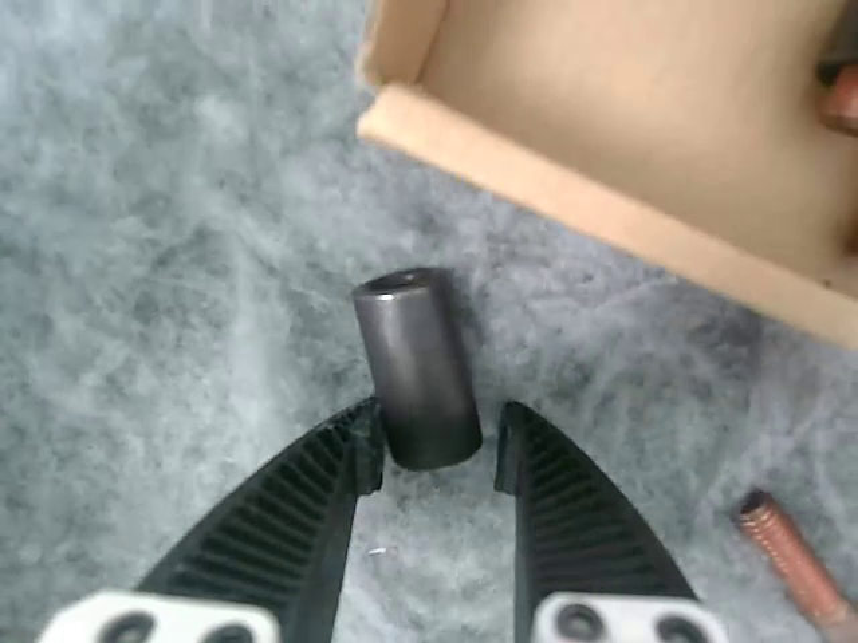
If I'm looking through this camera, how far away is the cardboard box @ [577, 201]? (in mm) Looks like 82 mm.
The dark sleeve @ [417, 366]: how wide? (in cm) The dark sleeve @ [417, 366]: about 2.0 cm.
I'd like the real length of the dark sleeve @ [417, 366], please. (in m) Approximately 0.040 m.
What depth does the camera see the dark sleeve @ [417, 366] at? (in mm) Roughly 114 mm.
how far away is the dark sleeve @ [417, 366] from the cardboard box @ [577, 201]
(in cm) Roughly 4.6 cm in a straight line.
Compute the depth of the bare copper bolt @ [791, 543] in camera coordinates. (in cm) I'd estimate 13.0 cm.
